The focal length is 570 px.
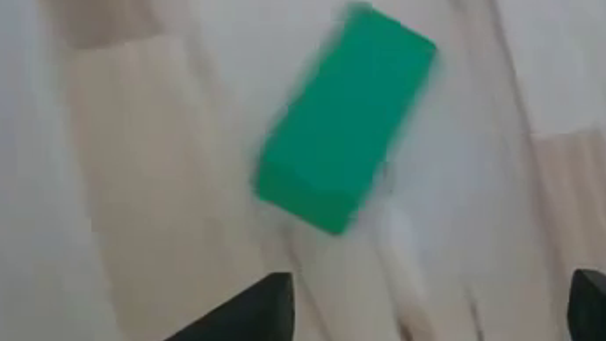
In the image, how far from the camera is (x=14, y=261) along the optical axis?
0.166 meters

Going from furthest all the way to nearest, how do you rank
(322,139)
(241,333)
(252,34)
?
(252,34), (322,139), (241,333)

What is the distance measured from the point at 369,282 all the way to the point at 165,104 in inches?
3.00

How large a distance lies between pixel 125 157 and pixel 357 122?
0.220ft

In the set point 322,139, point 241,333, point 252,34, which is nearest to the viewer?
point 241,333

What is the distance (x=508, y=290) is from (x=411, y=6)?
3.44 inches

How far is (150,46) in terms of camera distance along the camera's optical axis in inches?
6.65

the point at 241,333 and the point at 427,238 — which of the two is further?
the point at 427,238

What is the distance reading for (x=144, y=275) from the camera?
0.537ft

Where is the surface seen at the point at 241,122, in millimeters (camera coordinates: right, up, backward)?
(-17, 13, -165)

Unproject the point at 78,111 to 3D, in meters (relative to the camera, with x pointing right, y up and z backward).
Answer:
(-0.062, 0.016, -0.169)

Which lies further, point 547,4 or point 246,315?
point 547,4

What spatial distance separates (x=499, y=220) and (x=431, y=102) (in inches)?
1.55

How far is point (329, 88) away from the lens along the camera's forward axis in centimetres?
14.9

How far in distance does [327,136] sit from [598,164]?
0.081m

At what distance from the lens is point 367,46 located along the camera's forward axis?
0.151m

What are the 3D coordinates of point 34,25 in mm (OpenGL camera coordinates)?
(-74, 40, -172)

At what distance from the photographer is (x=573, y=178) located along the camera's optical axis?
158 mm

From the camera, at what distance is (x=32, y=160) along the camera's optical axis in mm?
168

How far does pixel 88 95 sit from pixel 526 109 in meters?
0.125

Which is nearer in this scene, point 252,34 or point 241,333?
point 241,333

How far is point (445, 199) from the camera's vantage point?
16.0 cm

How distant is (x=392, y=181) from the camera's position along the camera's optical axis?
16.1 centimetres
